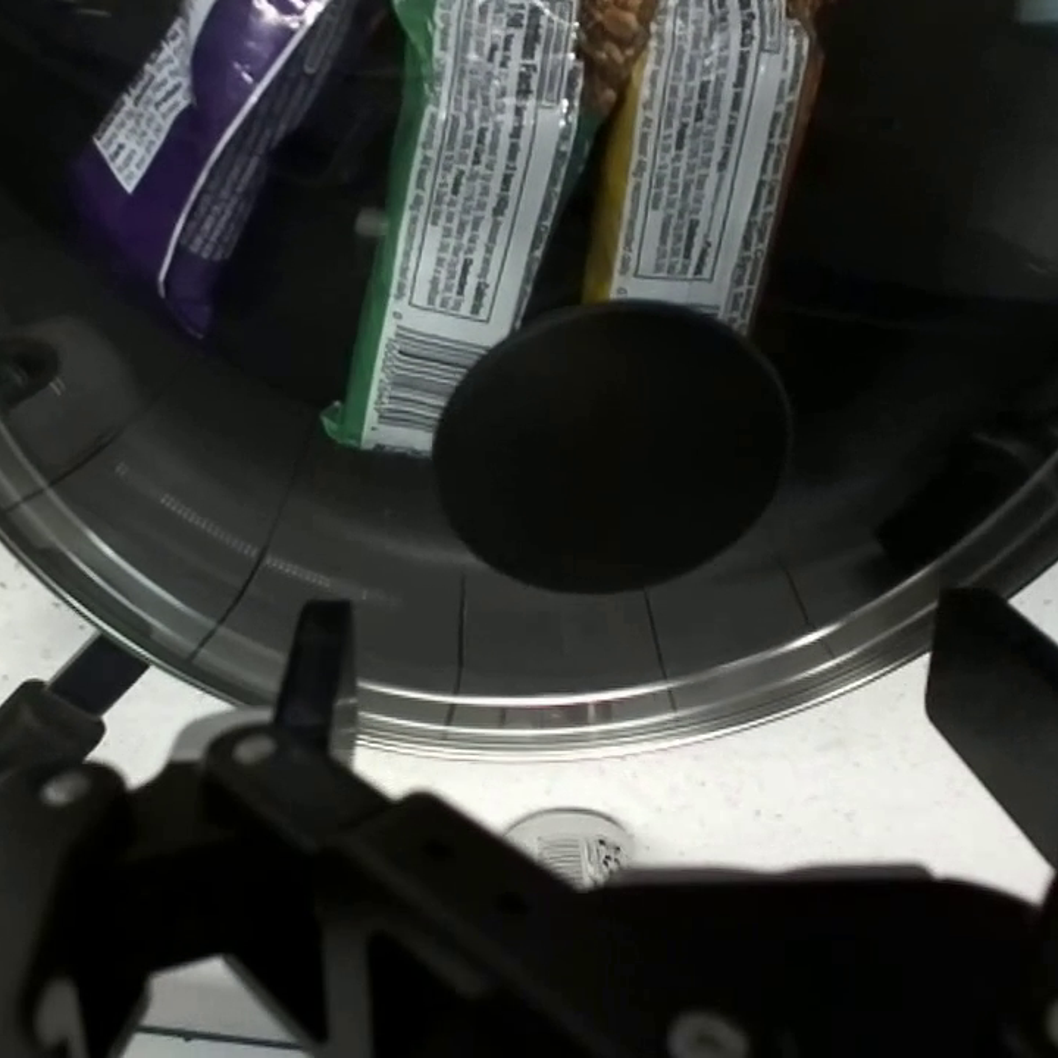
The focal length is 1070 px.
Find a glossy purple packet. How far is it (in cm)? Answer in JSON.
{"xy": [213, 105], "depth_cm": 21.3}
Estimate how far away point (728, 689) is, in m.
0.296
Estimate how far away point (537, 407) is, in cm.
16.5
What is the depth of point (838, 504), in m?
0.302
